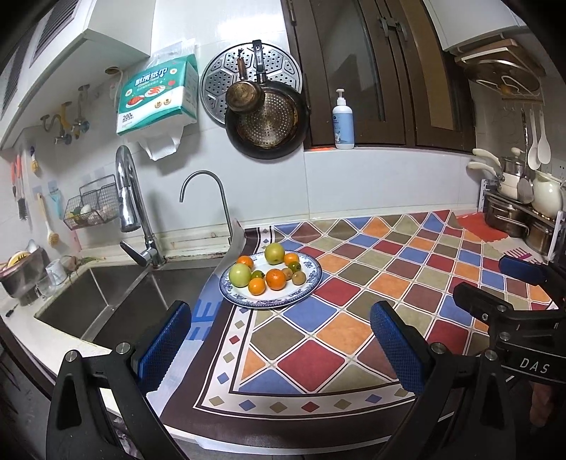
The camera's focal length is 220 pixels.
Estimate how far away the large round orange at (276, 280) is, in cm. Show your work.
Physical size ≈ 4.4 cm
Opposite edges: (271, 269), (280, 289)
Size in pixels = √((280 − 271)² + (289 − 269)²) = 22 px
Depth = focal length × physical size ÷ size in pixels = 220 × 4.4 ÷ 22 = 44.0 cm
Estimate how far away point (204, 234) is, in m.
0.681
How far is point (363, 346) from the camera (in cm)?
27.2
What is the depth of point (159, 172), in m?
0.605
